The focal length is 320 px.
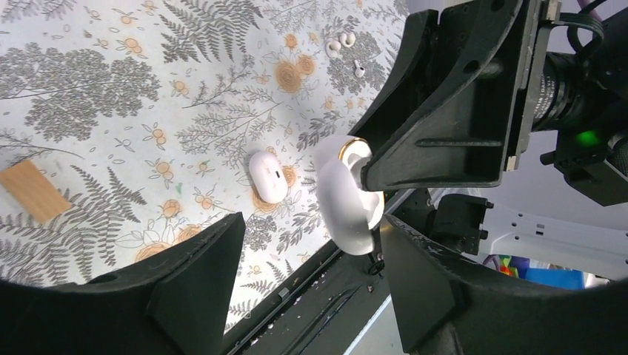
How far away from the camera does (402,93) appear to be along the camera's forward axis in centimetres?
20.0

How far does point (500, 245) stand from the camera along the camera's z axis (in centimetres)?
42.9

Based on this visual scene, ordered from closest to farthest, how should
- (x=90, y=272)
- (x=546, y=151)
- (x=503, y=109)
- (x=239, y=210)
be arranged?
(x=503, y=109), (x=90, y=272), (x=239, y=210), (x=546, y=151)

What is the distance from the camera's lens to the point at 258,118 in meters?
0.413

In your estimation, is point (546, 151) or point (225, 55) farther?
point (546, 151)

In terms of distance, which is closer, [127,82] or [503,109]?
[503,109]

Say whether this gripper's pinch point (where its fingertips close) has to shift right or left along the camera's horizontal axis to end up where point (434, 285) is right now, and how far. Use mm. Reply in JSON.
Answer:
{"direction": "right", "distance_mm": 34}

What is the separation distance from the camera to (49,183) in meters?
0.267

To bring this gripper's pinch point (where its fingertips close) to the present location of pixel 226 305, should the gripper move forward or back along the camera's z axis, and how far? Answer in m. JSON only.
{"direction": "back", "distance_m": 0.026}

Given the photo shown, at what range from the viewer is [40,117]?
10.90 inches

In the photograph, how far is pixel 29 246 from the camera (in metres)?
0.266

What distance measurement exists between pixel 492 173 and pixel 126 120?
327mm

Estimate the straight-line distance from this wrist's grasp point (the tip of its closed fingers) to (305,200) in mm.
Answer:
301

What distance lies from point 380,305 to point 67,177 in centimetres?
45.7

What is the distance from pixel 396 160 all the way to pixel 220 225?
0.092 m

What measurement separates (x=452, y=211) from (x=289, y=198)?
24.0 centimetres

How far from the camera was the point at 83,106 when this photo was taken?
29.7cm

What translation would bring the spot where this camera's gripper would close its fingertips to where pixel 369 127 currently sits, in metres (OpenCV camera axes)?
(0.035, -0.051, 0.046)

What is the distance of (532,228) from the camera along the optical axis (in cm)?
41.7

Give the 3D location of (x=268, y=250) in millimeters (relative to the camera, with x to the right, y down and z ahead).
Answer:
(-60, 89, 406)

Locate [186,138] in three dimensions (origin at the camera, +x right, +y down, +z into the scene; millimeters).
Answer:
(-144, -47, 354)

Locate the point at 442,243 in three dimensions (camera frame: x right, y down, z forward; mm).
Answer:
(191, 94, 476)

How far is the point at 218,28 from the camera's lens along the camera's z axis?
15.33 inches

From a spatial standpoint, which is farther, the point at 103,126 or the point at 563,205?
the point at 563,205

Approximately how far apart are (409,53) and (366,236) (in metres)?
0.126

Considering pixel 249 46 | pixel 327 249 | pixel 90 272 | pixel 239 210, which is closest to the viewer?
pixel 90 272
